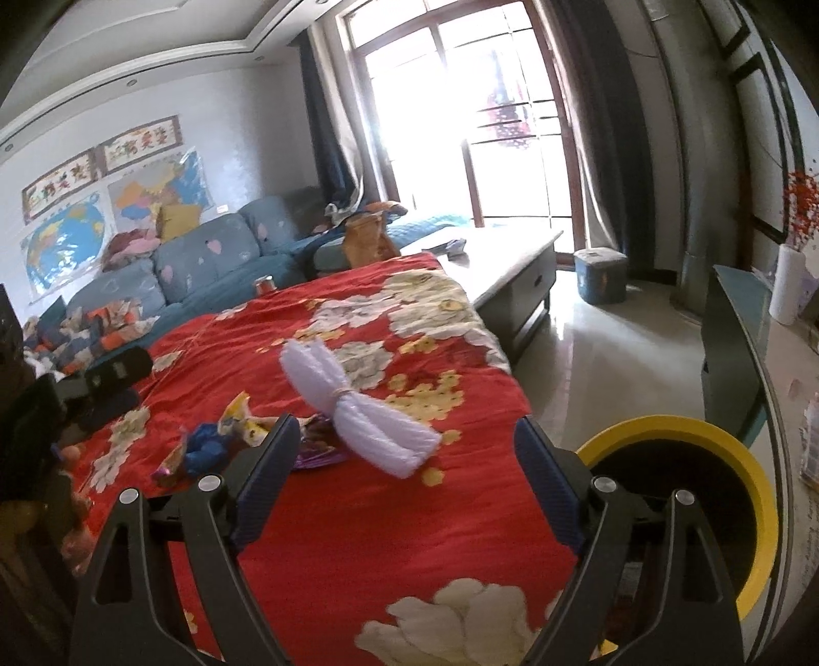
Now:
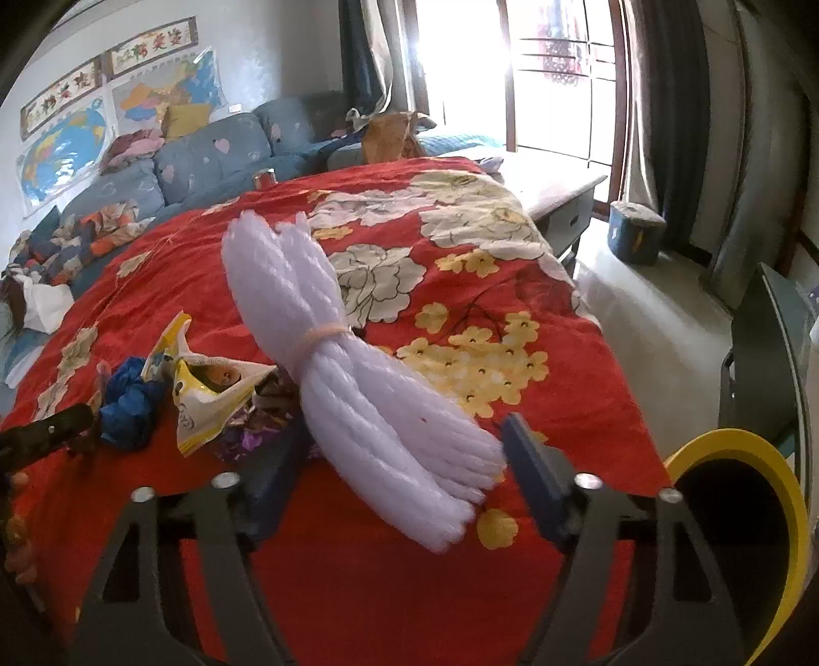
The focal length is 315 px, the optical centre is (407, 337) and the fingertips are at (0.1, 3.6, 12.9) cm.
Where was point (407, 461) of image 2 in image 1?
[387, 437]
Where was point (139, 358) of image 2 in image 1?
[210, 423]
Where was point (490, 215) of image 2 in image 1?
[437, 308]
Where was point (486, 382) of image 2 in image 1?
[427, 411]
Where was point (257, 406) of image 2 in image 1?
[305, 436]
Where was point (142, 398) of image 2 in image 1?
[219, 445]
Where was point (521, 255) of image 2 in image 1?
[454, 334]
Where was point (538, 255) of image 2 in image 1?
[465, 332]
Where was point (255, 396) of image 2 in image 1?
[304, 431]
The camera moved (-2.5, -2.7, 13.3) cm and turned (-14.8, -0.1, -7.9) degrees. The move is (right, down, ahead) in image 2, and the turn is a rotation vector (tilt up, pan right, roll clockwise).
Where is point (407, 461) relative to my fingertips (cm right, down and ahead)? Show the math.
Same point in image 1: (387, 437)
Lens distortion: small
With the camera's turn undone = (387, 437) rotated by (14.8, 0.1, 7.9) degrees = (381, 349)
Disparity in y = 349 − 461 = -112 px
Pixels from centre = 349 − 337 = 12 px
Depth = (focal length × move down − pixels from centre × move ahead) / disparity = (315 × (-2.7) − 12 × 13.3) / (-112) = (-850.5 − 159.6) / (-112) = -1010.1 / (-112) = 9.0 cm
Right of the camera = (x − centre x) × depth / focal length = (407 − 407) × 9.0 / 315 = 0.0 cm
Down from the camera = (y − centre y) × depth / focal length = (461 − 337) × 9.0 / 315 = 3.5 cm
From the fingertips = (right, down, depth) − fingertips = (0.0, 3.5, 9.0) − (0.1, 3.6, 12.9) = (-0.1, -0.1, -3.9) cm
Would closing now pinch that exact spot? maybe
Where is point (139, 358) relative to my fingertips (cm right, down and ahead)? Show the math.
Same point in image 1: (210, 423)
Lens distortion: too large to triangulate
Depth ≈ 17.0 cm
Right of the camera ≈ -19.9 cm
Down from the camera ≈ 1.5 cm
From the fingertips = (right, down, depth) − fingertips = (-19.9, 1.5, 17.0) − (0.1, 3.6, 12.9) = (-20.0, -2.1, 4.1) cm
Would closing now pinch that exact spot? no
